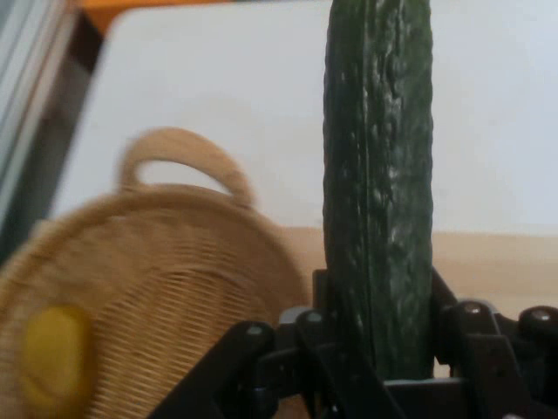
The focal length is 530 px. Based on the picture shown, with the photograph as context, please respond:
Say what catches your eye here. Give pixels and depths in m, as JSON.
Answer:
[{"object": "yellow fruit", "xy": [54, 353], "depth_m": 0.386}, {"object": "basket", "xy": [166, 279], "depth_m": 0.423}, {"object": "cucumber", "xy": [379, 184], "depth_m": 0.144}]

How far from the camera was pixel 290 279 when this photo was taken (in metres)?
0.38

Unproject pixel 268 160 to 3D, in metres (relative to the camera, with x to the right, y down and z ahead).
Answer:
(-0.010, -0.046, 0.501)

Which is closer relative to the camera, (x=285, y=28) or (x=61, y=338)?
(x=61, y=338)

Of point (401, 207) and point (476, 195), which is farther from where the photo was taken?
point (476, 195)

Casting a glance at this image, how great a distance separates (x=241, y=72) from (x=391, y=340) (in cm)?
44.7

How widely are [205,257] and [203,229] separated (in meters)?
0.02

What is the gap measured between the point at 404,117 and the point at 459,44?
0.42 meters

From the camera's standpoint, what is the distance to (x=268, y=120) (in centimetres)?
51.9

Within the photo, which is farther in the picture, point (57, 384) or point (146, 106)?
point (146, 106)

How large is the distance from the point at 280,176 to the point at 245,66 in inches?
5.40

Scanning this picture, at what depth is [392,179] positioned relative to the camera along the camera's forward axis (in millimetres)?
144

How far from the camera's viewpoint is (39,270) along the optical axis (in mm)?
418

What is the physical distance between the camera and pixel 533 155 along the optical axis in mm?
456

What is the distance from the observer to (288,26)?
0.56 meters

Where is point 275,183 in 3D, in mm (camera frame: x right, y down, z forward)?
(-3, -23, 489)

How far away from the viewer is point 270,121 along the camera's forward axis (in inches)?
20.40

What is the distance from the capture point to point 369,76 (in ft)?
0.47
